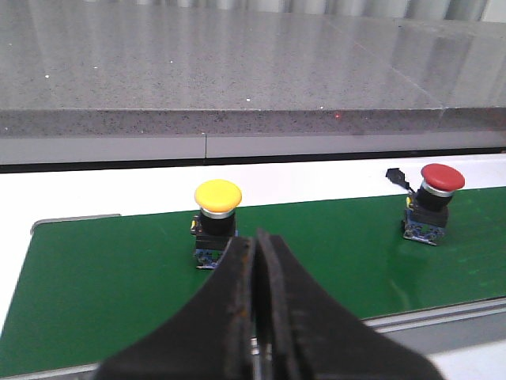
> Which would survive longer if the image were gradually cropped from the right: the yellow button at (x=218, y=195) or the red button at (x=441, y=177)?
the yellow button
> In this photo, which way should my eyes move to go from the red button at (x=441, y=177) to the yellow button at (x=218, y=195), right or left?
left
